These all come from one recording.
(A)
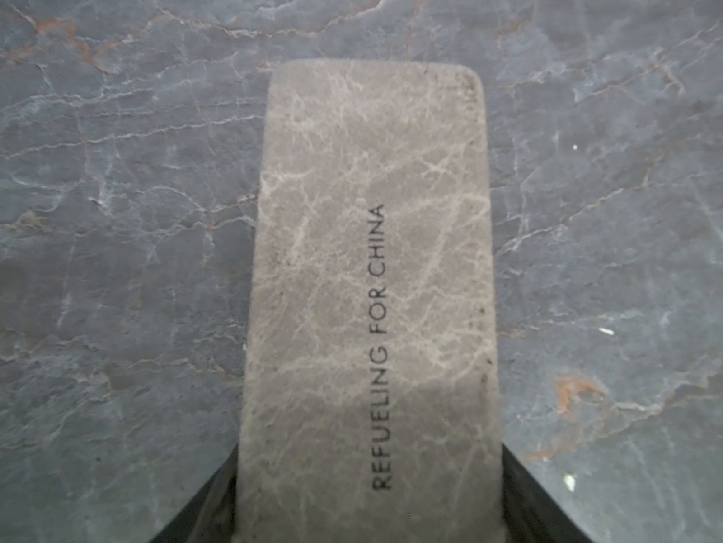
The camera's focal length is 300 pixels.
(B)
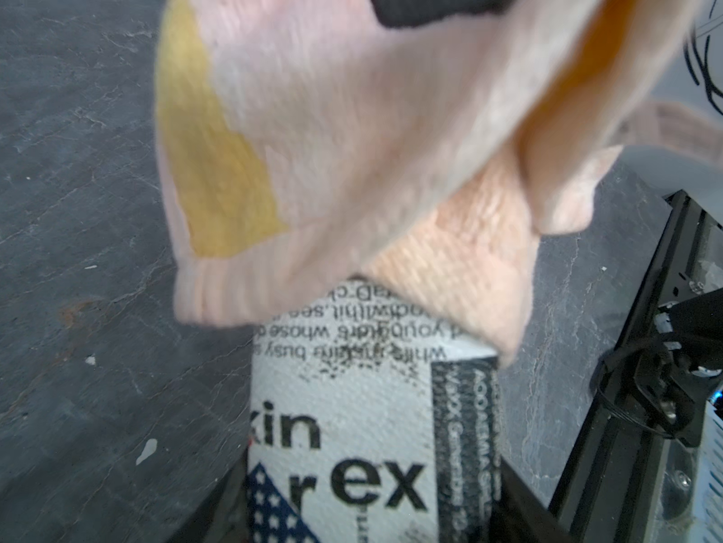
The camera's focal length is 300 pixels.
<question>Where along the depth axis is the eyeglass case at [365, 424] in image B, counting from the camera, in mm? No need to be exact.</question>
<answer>61 millimetres</answer>
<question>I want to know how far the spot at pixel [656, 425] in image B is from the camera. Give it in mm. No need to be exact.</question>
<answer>246 millimetres</answer>
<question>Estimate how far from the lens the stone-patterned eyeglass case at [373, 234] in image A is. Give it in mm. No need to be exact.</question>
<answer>84 millimetres</answer>
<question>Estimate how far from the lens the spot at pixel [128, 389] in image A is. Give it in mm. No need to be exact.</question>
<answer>111 millimetres</answer>
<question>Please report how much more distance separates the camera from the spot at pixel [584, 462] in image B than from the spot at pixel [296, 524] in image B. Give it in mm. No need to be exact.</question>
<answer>157 millimetres</answer>
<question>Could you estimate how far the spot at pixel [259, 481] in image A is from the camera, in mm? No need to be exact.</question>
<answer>71 millimetres</answer>
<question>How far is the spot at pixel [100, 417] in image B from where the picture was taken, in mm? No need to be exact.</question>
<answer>156 millimetres</answer>
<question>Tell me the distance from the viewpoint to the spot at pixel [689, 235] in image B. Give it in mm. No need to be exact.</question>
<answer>413 millimetres</answer>
